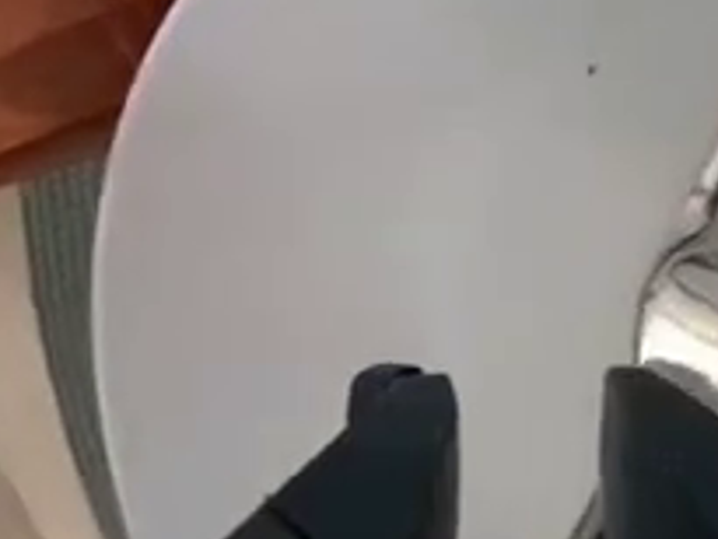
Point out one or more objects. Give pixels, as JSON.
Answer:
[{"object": "white bowl", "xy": [348, 106]}]

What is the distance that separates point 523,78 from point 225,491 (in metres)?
0.085

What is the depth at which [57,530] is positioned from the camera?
32.7 centimetres

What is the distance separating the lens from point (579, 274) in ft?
0.583

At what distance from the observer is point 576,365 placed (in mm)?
183

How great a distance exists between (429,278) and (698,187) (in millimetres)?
47

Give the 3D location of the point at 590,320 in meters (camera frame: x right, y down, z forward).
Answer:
(0.037, 0.008, 0.179)

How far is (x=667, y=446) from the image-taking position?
8.4 centimetres

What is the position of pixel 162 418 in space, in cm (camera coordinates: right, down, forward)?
(-3.2, 2.5, 19.2)

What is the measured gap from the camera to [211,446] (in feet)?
0.632

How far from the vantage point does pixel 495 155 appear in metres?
0.176

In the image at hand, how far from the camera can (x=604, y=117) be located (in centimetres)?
16.6

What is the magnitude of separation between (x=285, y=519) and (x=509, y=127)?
0.363ft

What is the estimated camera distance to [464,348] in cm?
18.9
